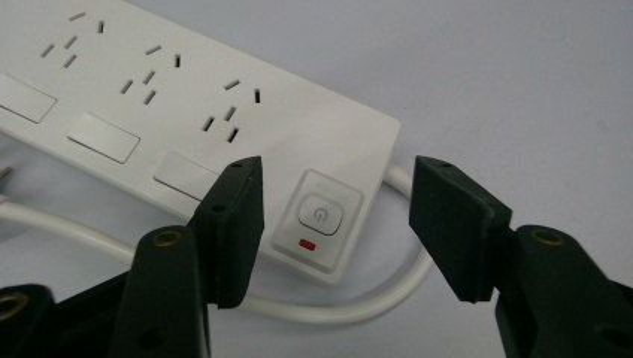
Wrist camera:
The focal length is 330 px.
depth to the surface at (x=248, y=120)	153 millimeters
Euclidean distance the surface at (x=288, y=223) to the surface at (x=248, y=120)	53 millimeters
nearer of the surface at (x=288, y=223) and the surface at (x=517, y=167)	The surface at (x=288, y=223)
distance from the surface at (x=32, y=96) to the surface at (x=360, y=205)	158 millimeters
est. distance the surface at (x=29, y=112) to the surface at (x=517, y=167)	247 millimeters
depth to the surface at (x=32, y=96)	147 millimeters
